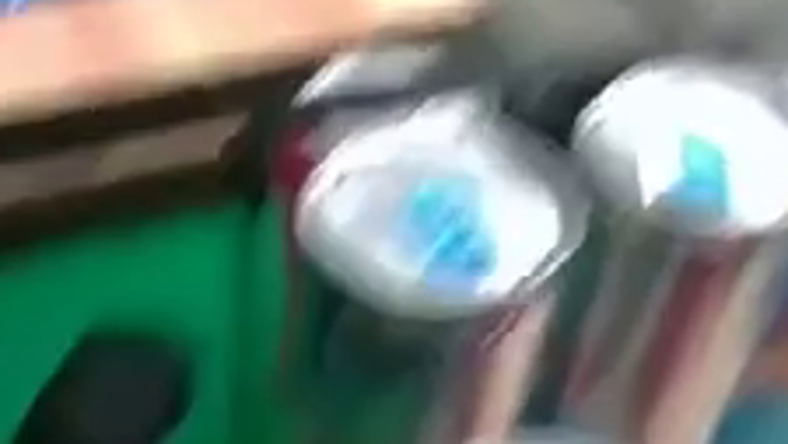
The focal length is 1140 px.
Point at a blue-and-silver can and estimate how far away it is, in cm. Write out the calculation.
Pixel: (443, 208)
Edges: (297, 317), (525, 397)
Apparent size = sqrt((525 - 297)**2 + (397 - 317)**2) = 242 px
Actual size ~ 4.8 cm
Distance = focal length * actual size / apparent size = 1140 * 4.8 / 242 = 22.6 cm
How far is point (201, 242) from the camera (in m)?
0.459
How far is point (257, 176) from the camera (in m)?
0.482
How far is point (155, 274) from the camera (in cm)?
44.6
